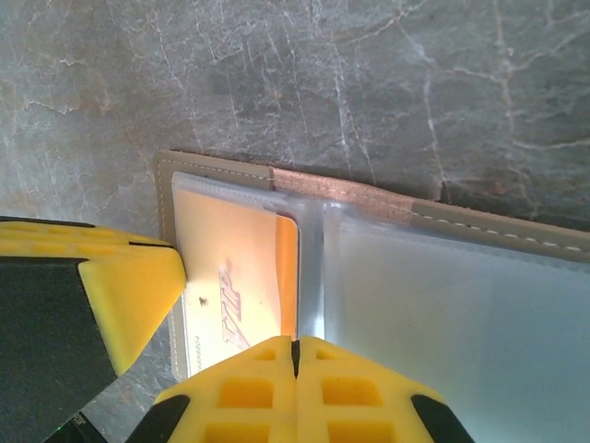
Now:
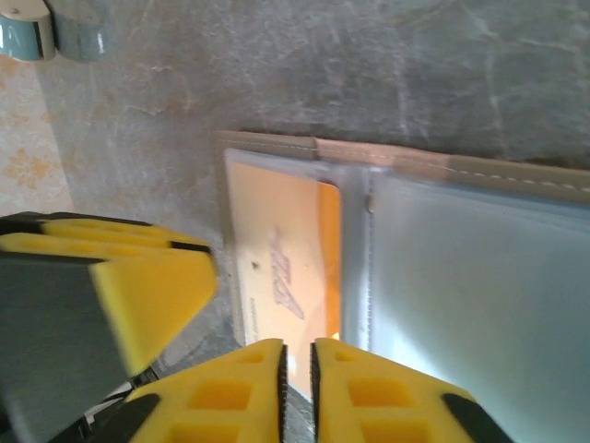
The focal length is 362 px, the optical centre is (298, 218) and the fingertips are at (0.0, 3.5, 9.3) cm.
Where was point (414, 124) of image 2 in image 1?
[354, 141]
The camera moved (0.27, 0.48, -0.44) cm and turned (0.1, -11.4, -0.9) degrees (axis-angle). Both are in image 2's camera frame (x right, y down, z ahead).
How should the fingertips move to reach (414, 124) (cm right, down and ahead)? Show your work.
In image 1: (354, 141)
Lens distortion: small
Corrected for the turn = (354, 141) rotated by (-0.1, 11.4, 0.9) degrees = (432, 139)
Parallax in x = 432 - 414 = 18 px
Pixels from centre = 432 - 298 = 134 px
Depth = (focal length · move right - pixels from centre · move ahead) / parallax = (362 · 0.27 - 134 · (-0.44)) / 18 = (97.74 - (-58.96)) / 18 = 156.7 / 18 = 8.7 cm
Right of the camera = (x - centre x) · depth / focal length = (414 - 298) · 8.7 / 362 = 2.8 cm
Down from the camera = (y - centre y) · depth / focal length = (124 - 218) · 8.7 / 362 = -2.3 cm
Offset = (right, down, depth) - fingertips = (2.8, -2.3, 8.7) - (0.0, 3.5, 9.3) = (2.8, -5.8, -0.6) cm
If I closed now, would that point be between the fingertips? no
